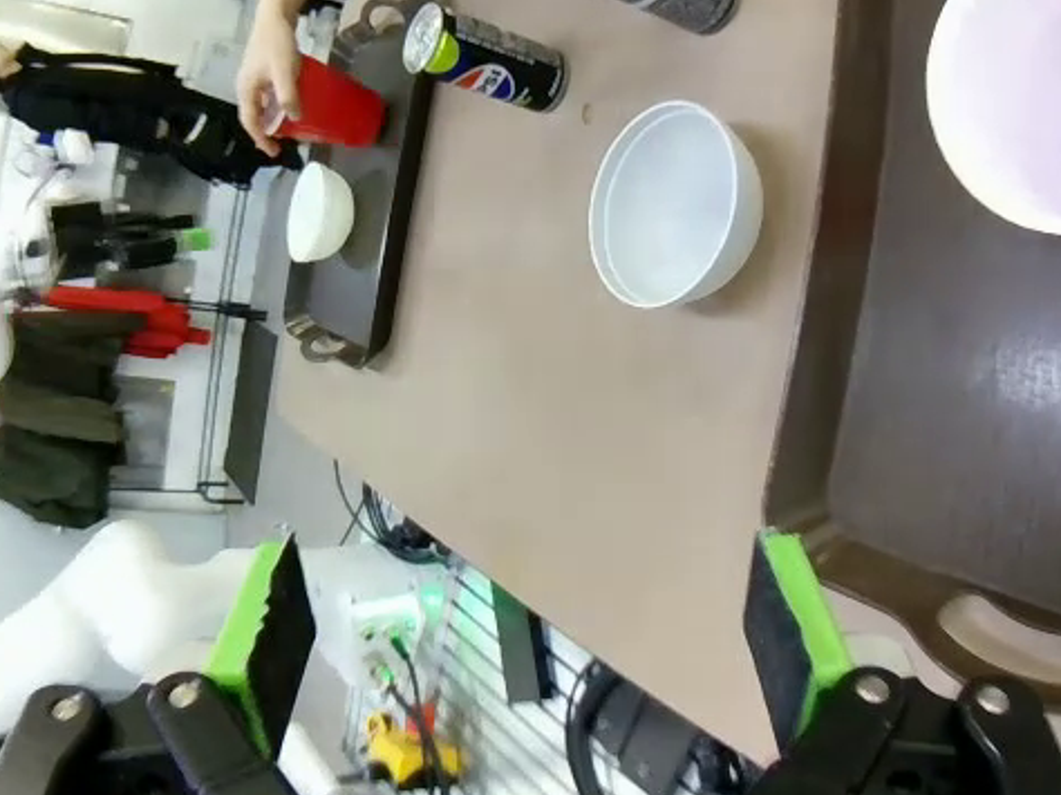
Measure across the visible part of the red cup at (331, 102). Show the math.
Actual size ≈ 7.4 cm
Edges: (314, 141), (345, 74)
Size in pixels = √((345 − 314)² + (141 − 74)²) = 74 px
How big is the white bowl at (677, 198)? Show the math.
Actual size ≈ 11.3 cm
Edges: (675, 101), (675, 303)
Size in pixels = 303 − 101 = 202 px
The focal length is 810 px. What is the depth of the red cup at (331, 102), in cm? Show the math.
Depth = focal length × actual size / size in pixels = 810 × 7.4 / 74 = 81.0 cm
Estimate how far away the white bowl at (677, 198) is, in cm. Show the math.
Depth = focal length × actual size / size in pixels = 810 × 11.3 / 202 = 45.3 cm
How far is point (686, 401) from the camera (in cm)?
45.6
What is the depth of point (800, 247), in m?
0.40
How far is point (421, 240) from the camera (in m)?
0.75
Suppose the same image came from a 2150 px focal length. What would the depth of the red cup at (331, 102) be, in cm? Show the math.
Depth = focal length × actual size / size in pixels = 2150 × 7.4 / 74 = 215.0 cm
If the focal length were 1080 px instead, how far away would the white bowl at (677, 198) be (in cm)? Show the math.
Depth = focal length × actual size / size in pixels = 1080 × 11.3 / 202 = 60.4 cm
